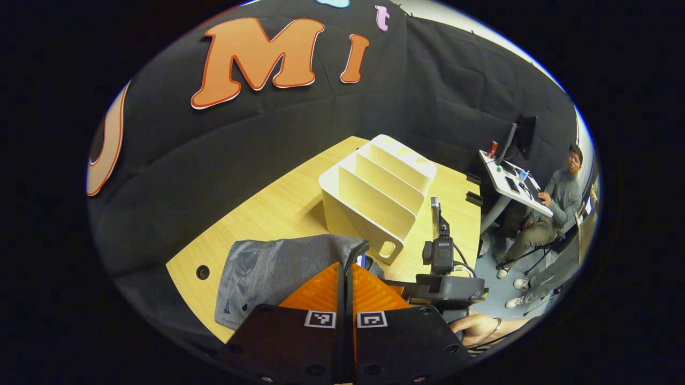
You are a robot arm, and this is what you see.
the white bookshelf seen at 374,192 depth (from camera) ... 40 centimeters
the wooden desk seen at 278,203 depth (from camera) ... 56 centimeters
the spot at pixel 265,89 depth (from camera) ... 34 centimeters
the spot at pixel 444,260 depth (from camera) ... 21 centimeters
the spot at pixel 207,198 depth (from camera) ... 40 centimeters
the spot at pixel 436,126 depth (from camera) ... 105 centimeters
